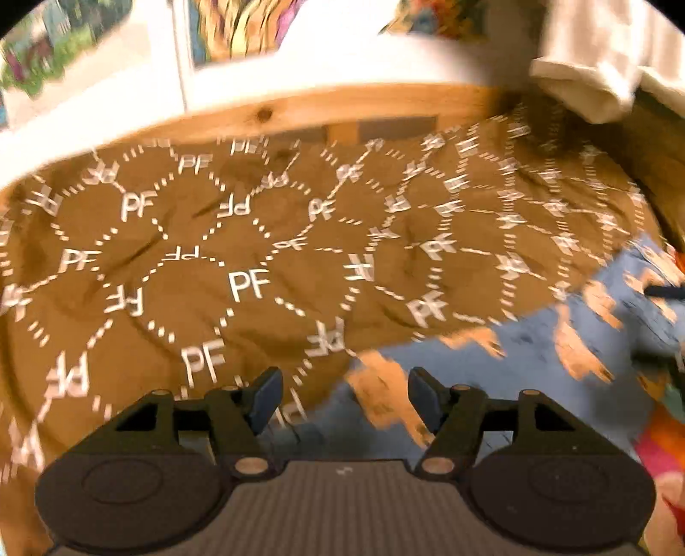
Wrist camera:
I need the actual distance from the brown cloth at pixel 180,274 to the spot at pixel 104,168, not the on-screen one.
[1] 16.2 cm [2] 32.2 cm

1

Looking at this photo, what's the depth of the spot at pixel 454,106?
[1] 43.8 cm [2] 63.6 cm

1

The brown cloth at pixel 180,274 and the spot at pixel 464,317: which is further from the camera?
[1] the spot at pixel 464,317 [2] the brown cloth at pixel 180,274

1

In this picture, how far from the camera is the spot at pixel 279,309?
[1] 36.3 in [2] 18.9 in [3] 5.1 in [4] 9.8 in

4

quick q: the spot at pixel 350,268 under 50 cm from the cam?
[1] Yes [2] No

1

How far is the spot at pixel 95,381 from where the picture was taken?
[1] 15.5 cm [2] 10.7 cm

1

